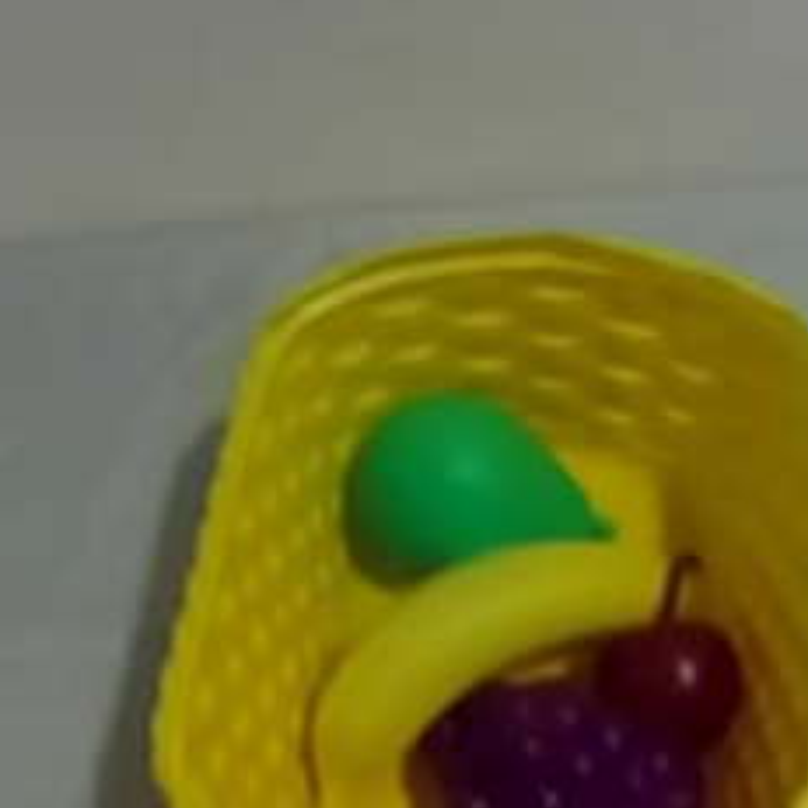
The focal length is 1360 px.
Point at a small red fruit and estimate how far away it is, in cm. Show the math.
Pixel: (673, 680)
Endpoints: (649, 628), (740, 704)
Size in the image = sqrt((740 - 649)**2 + (704 - 628)**2) = 119 px
Real size ~ 3.9 cm
Distance = focal length * real size / size in the image = 1360 * 3.9 / 119 = 44.6 cm
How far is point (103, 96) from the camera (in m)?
0.546
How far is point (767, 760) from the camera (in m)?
0.407
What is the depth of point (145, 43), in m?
0.525
